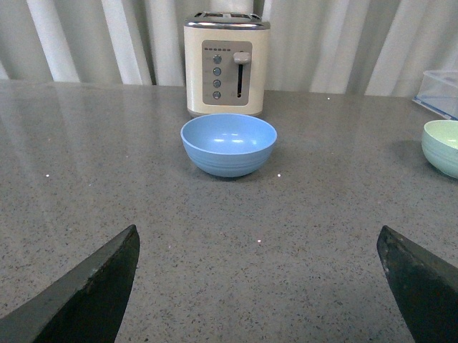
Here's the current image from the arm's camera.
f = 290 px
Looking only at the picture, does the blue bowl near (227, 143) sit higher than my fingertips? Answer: Yes.
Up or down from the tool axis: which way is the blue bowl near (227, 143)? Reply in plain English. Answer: In the gripper frame, the vertical direction toward the blue bowl near (227, 143) is down.
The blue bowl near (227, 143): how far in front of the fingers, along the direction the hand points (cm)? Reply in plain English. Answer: Along where the gripper points, the separation between its tips and the blue bowl near (227, 143) is 35.4 cm.
